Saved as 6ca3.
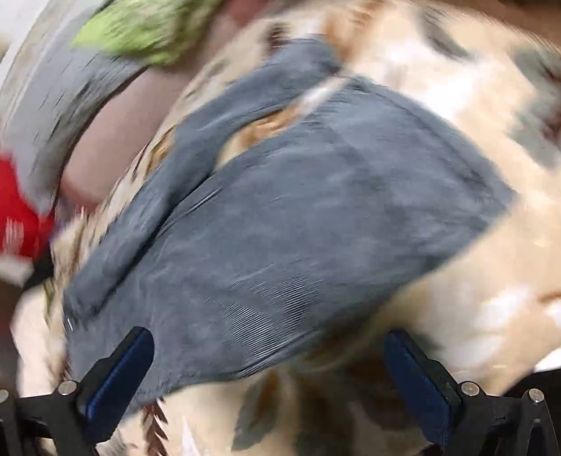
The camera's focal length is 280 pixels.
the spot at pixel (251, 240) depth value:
21 cm.
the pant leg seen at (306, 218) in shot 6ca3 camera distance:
18 cm.
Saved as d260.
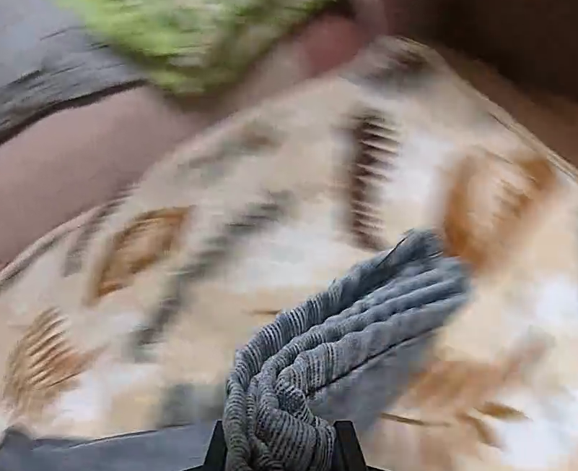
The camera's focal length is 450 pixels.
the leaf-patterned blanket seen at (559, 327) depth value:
24 cm.
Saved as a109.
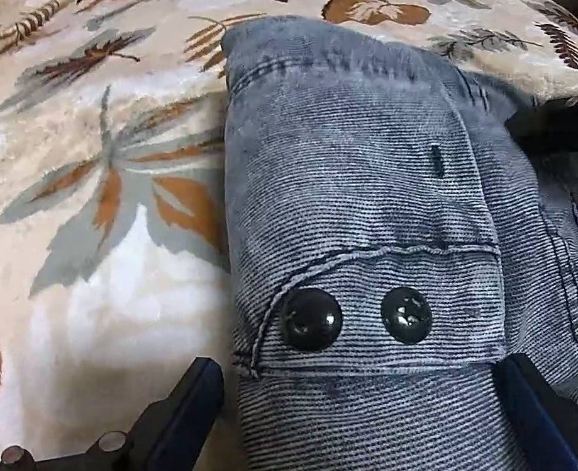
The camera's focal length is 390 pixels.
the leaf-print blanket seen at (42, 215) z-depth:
18 cm.
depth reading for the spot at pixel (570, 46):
39 cm.
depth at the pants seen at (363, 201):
11 cm.
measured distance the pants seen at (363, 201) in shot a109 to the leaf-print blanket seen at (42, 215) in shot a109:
17 cm.
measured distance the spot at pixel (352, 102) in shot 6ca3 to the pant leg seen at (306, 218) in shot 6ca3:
10 cm.
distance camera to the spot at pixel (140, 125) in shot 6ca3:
61 cm.
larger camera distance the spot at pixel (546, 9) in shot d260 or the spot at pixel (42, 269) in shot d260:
The spot at pixel (42, 269) in shot d260.
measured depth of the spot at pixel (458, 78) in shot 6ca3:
15 cm.
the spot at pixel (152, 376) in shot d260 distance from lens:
33 cm.
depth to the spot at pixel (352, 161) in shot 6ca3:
18 cm.
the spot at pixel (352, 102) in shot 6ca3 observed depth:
20 cm.
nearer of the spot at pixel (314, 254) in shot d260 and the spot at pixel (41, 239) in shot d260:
The spot at pixel (314, 254) in shot d260.
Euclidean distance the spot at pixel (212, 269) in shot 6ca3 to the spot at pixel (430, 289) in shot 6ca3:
16 cm.
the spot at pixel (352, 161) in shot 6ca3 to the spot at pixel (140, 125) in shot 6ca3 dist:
64 cm.
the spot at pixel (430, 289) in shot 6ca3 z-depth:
13 cm.
